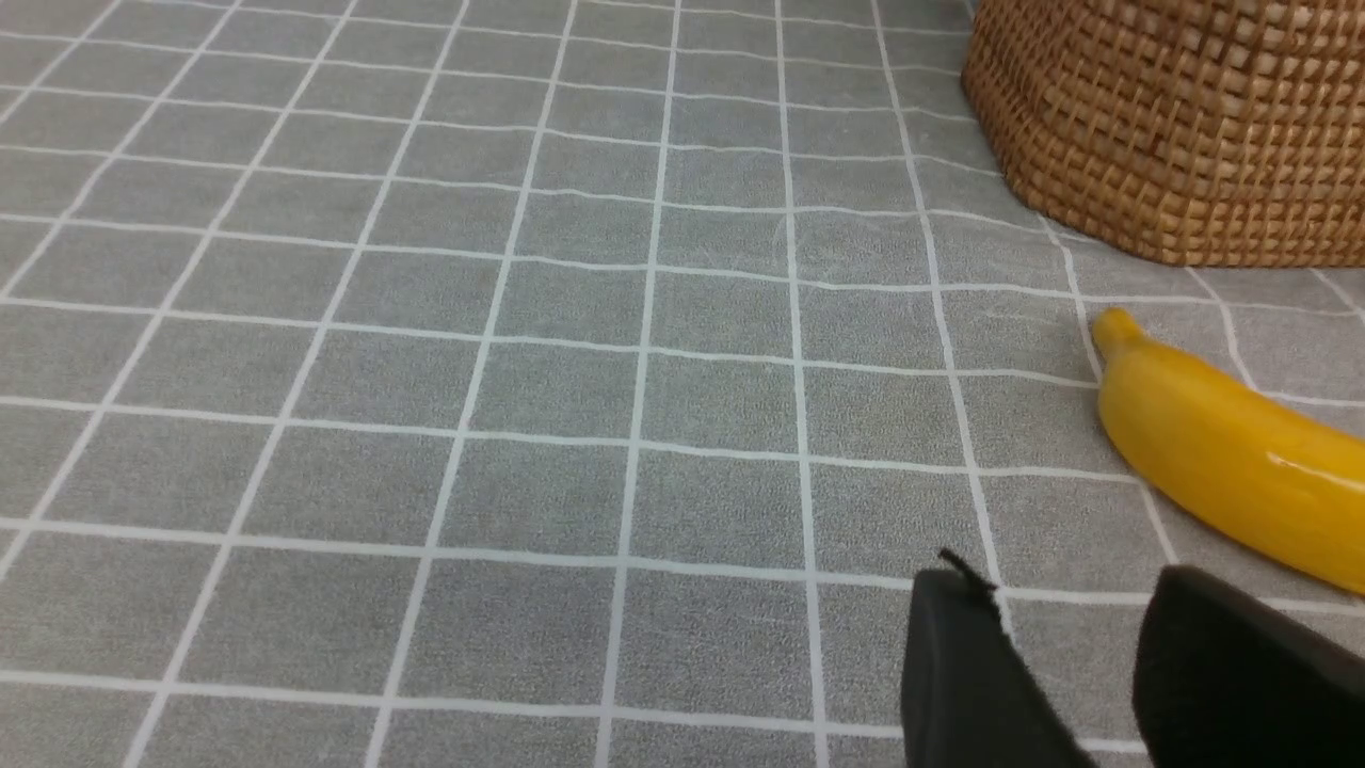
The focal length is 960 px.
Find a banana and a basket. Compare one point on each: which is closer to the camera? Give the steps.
Banana: at (1226, 460), depth ≈ 24.2 cm
Basket: at (1173, 128), depth ≈ 31.1 cm
Compare the depths: 24.2 < 31.1
Answer: banana
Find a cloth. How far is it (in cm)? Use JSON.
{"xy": [533, 374], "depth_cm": 27.7}
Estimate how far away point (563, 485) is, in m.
0.250
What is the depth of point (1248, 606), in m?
0.101
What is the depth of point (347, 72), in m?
0.392
